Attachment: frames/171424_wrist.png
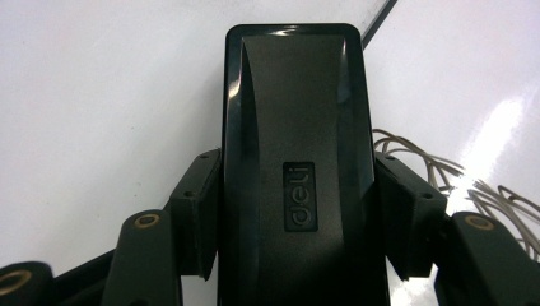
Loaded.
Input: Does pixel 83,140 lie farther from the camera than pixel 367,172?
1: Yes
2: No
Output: 1
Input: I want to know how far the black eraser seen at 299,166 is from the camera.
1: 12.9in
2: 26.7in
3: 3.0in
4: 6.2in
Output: 3
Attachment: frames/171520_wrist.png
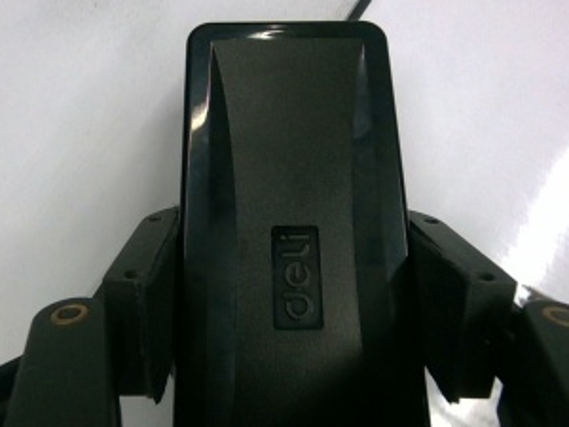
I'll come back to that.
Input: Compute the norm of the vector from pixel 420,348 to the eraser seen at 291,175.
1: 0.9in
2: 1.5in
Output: 2
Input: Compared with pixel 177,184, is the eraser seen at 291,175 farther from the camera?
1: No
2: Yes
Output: 1
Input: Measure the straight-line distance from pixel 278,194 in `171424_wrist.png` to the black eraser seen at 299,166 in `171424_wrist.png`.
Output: 0.4in.
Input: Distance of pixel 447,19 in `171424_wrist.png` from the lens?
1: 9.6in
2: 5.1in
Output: 2
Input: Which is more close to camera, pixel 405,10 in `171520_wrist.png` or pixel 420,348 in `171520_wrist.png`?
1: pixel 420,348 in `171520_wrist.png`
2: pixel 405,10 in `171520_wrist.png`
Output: 1
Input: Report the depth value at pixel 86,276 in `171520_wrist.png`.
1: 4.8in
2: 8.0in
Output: 1
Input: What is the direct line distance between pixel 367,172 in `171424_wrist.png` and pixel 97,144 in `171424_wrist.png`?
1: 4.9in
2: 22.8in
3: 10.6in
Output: 1
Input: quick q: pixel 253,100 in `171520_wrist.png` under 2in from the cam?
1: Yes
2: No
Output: 2
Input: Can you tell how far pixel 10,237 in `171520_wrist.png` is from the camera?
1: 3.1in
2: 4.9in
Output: 2
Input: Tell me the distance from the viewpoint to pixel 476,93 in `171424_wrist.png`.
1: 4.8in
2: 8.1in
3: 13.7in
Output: 1
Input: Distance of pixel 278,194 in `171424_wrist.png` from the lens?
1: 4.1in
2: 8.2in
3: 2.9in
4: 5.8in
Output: 3
